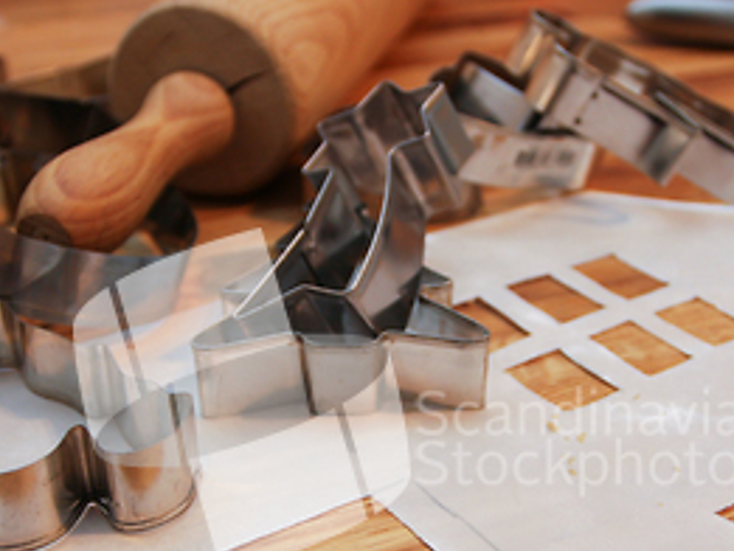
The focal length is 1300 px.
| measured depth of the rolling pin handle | 321 millimetres |
